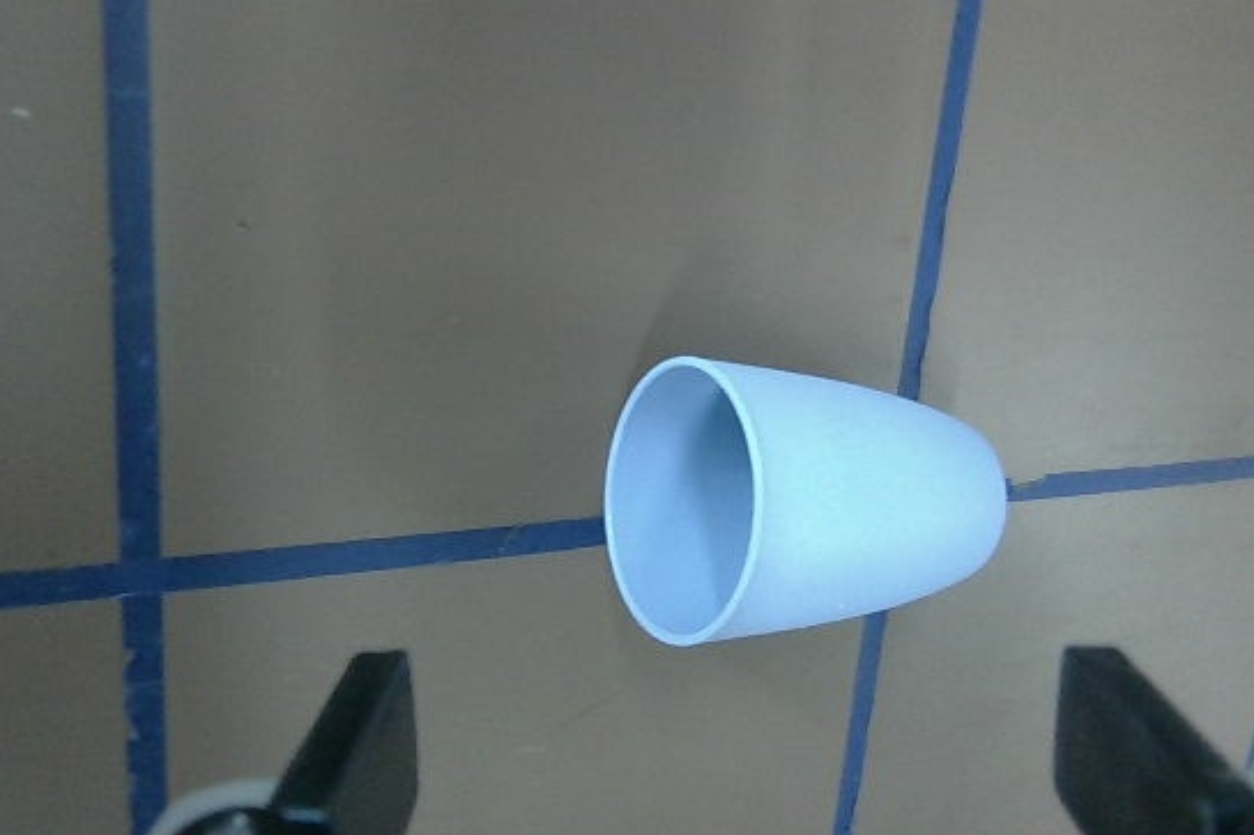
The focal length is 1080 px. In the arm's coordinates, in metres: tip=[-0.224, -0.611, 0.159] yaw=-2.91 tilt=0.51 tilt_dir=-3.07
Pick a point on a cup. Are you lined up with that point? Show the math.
Cup: at (778, 500)
Spot straight below the gripper: (423, 412)
Gap right in the picture ≈ 0.067 m
Gap up in the picture ≈ -0.013 m
Picture right, in the arm's axes = (cos(yaw), sin(yaw)) = (cos(-2.91), sin(-2.91)) = (-0.973, -0.230)
Picture up, in the arm's axes = (-sin(yaw), cos(yaw)) = (0.230, -0.973)
Move = gap right × picture right + gap up × picture up = 0.067 × (-0.973, -0.230) + (-0.013) × (0.230, -0.973) = (-0.068, -0.003) m
New position = tip + move = (-0.224, -0.611) + (-0.068, -0.003) = (-0.292, -0.614) m
Length of the move = √((-0.068)² + (-0.003)²) = 0.068 m
Lined up (within 0.02 m)? 0.068 ≥ 0.02, so no
